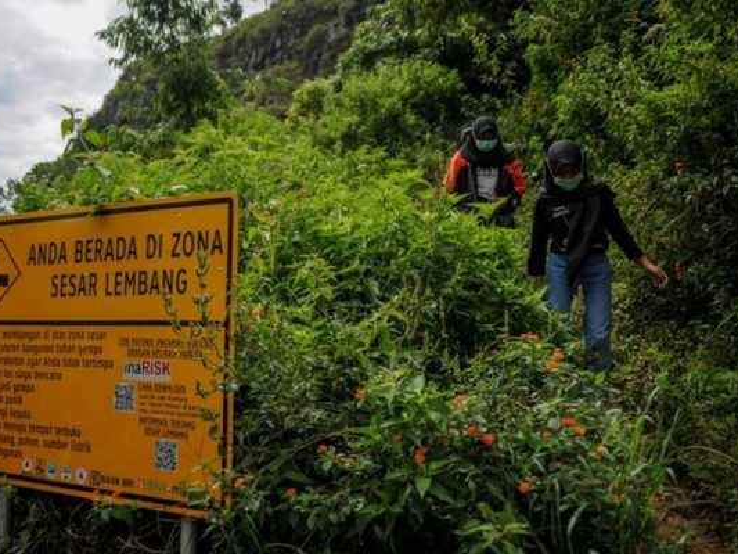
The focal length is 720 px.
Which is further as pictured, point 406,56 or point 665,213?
point 406,56

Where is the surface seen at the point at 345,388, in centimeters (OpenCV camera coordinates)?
(-8, 39, 255)

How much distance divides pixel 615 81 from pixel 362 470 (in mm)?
6222

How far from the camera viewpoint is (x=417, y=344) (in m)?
3.18

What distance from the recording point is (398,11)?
46.3 ft

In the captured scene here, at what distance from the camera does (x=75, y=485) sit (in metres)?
2.46

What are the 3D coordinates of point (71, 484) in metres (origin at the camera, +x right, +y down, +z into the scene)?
(-1.05, 0.73, 2.47)

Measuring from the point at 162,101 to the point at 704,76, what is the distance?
952cm

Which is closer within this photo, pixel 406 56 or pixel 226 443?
pixel 226 443

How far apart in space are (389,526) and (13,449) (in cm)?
155

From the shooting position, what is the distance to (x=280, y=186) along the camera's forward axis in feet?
14.0

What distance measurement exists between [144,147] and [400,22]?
6.21 metres

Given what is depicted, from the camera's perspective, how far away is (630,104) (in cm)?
675

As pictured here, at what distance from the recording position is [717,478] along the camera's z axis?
352 cm

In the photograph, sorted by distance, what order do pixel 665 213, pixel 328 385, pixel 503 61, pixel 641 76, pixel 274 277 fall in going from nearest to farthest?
pixel 328 385, pixel 274 277, pixel 665 213, pixel 641 76, pixel 503 61

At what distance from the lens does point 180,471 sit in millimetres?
2231

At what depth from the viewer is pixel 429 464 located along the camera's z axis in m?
2.10

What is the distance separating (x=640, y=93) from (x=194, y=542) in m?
5.51

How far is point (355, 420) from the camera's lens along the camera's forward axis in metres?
2.45

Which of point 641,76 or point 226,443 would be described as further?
point 641,76

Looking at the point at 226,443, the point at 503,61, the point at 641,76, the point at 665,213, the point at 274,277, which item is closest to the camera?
the point at 226,443

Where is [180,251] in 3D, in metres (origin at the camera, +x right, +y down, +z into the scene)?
(-0.63, -0.09, 2.38)

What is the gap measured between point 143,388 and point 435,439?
0.97 metres
